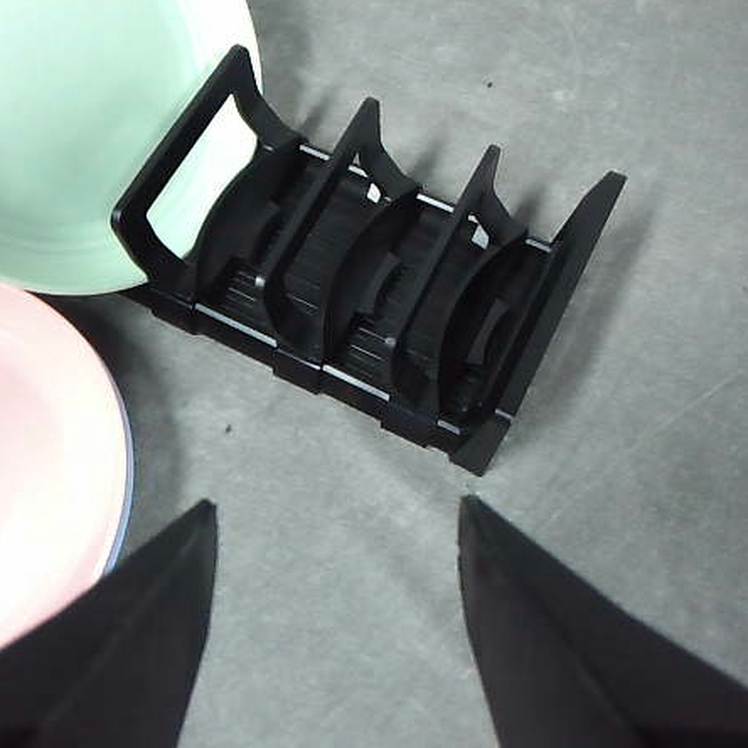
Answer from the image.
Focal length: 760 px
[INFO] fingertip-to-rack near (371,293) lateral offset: 18mm to the right.
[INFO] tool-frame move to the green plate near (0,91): 144mm to the left, 53mm up, 243mm forward.
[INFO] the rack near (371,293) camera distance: 360mm.
